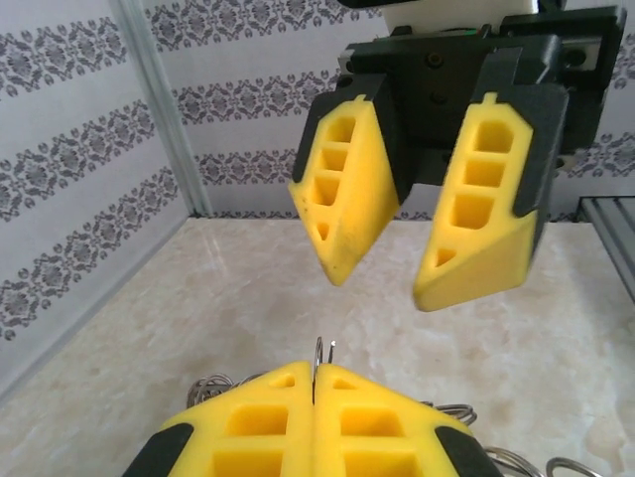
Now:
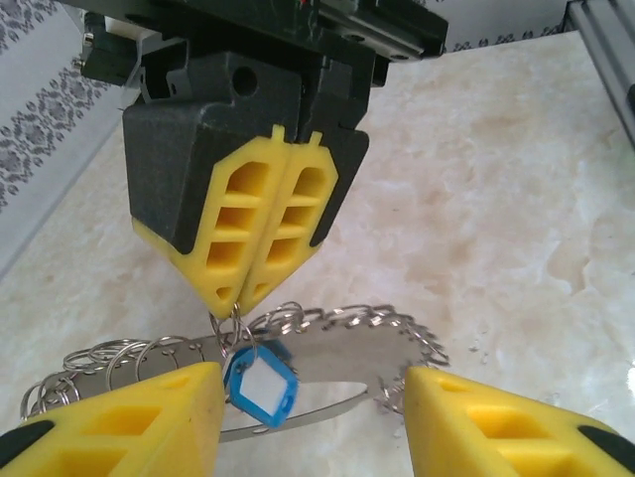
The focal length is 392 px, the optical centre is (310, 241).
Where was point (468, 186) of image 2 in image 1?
[505, 348]
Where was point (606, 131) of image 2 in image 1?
[626, 318]
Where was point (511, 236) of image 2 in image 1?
[547, 404]
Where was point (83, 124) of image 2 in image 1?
[147, 227]
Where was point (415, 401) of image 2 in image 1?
on the gripper
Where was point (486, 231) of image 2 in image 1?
[524, 395]
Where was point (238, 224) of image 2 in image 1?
moved
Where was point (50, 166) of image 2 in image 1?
[111, 260]
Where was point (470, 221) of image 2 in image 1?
[508, 383]
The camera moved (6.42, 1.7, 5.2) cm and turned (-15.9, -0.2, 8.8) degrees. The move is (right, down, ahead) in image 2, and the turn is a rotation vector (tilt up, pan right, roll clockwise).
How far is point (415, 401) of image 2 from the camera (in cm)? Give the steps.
Same point in image 1: it moves with the camera, so can't triangulate
Estimated depth ~ 8.6 cm
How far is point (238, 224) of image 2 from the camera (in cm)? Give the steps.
Same point in image 1: it moved, so can't triangulate
Estimated depth ~ 10.8 cm
